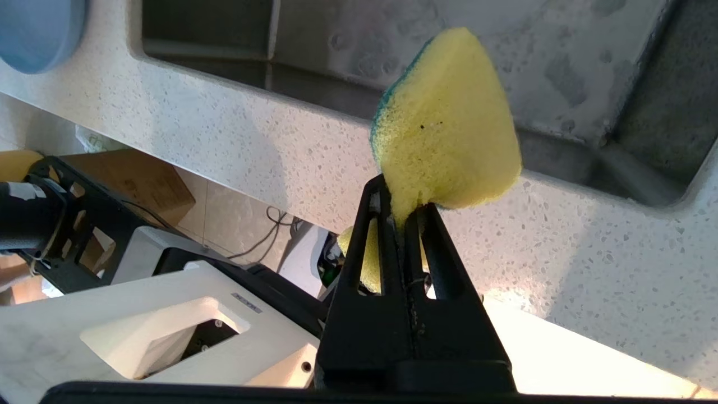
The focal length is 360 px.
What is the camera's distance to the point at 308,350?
0.384m

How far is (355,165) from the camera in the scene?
30.3 centimetres

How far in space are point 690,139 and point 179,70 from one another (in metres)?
0.431

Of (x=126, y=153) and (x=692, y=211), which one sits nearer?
(x=692, y=211)

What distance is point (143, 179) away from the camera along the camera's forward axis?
4.998ft

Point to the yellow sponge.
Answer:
(449, 129)

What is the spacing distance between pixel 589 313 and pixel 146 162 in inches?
68.11

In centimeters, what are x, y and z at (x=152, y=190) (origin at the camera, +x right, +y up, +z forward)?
(-88.3, 5.1, 153.4)

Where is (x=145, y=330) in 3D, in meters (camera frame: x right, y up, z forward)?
(-0.186, -0.111, 0.312)

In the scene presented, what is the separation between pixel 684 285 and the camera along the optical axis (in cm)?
22.6

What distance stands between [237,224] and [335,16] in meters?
1.254

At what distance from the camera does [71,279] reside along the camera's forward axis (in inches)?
19.24

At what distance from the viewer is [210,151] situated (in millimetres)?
366

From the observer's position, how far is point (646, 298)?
236mm

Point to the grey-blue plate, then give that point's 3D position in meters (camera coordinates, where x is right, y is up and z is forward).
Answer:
(41, 31), at (-0.362, 0.195, 0.411)

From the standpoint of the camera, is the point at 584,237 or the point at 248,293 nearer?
the point at 584,237

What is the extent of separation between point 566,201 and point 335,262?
0.912 meters

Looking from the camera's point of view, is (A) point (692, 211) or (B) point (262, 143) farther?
(B) point (262, 143)

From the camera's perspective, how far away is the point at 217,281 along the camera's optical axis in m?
0.421
